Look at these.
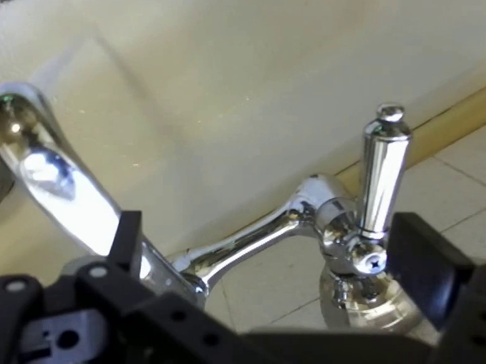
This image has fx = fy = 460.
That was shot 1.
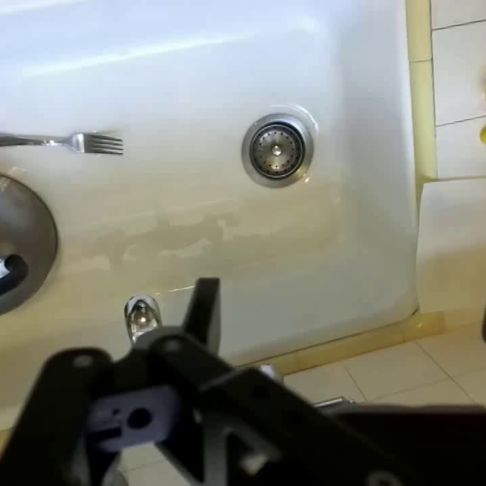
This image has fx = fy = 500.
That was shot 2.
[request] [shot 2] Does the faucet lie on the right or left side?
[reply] left
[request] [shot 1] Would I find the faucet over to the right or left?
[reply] right
